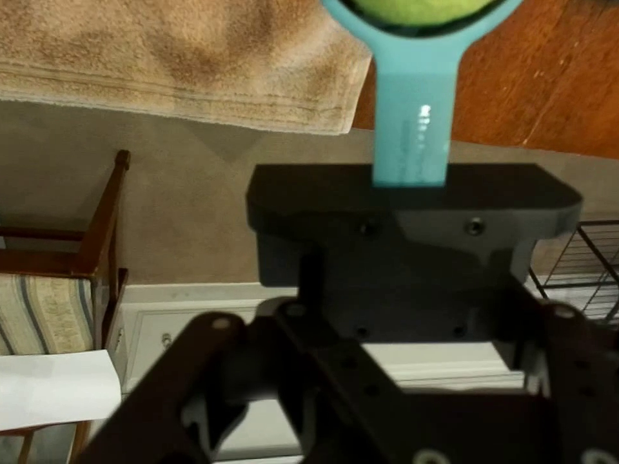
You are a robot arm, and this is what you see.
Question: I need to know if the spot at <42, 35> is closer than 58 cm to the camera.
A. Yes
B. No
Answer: A.

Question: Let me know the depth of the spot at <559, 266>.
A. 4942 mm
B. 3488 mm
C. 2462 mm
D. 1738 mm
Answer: D.

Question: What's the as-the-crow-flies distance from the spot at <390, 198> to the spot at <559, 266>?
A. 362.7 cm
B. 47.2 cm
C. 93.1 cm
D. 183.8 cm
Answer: D.

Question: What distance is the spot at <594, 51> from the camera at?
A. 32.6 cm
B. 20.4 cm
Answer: A.

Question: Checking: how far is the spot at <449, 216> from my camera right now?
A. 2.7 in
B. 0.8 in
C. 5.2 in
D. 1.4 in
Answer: C.

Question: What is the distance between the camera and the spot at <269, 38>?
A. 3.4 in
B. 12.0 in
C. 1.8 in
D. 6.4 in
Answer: B.

